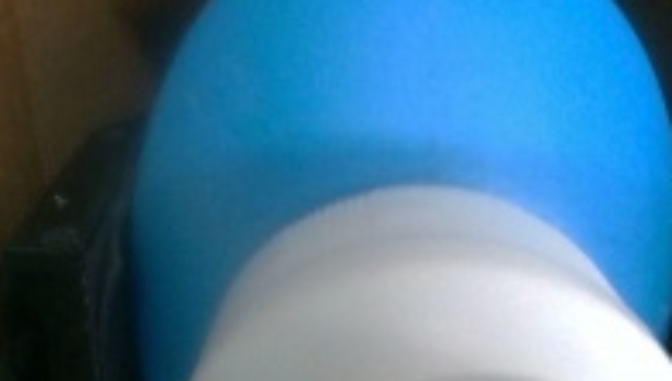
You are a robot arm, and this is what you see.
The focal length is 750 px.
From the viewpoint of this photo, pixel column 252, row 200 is 7 centimetres away.
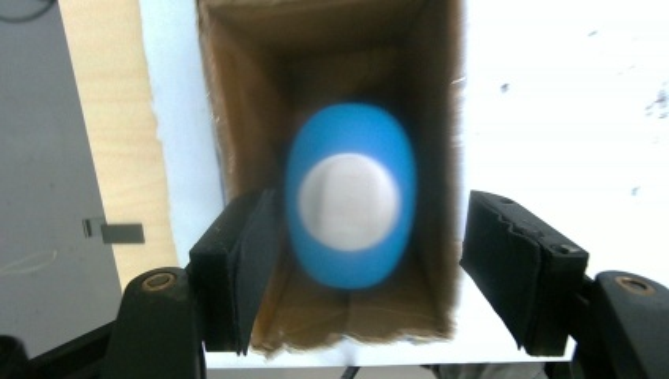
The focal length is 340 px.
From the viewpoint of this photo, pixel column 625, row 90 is 28 centimetres away.
